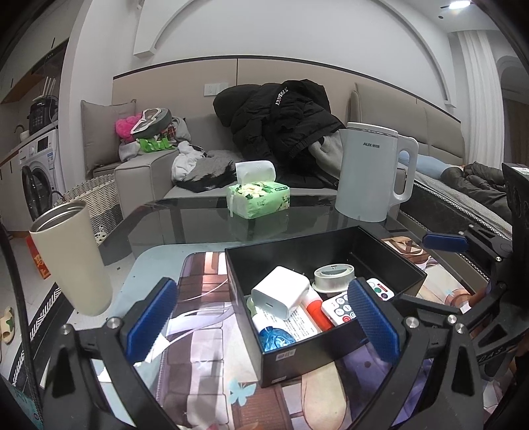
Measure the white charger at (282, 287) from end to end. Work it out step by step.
True span ≈ 5.0 cm
Endpoints: (264, 311), (295, 271)
Apparent span = √((295 - 264)² + (311 - 271)²) = 51 px
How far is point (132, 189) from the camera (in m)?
0.69
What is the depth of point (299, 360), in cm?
11.7
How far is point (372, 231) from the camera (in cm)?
39.5
